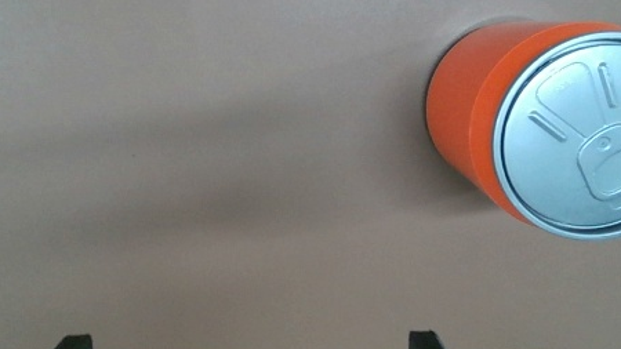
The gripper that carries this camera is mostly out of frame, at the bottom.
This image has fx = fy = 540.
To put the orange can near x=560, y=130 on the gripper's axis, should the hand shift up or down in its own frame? up
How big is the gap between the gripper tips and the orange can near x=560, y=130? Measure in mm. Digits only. 341
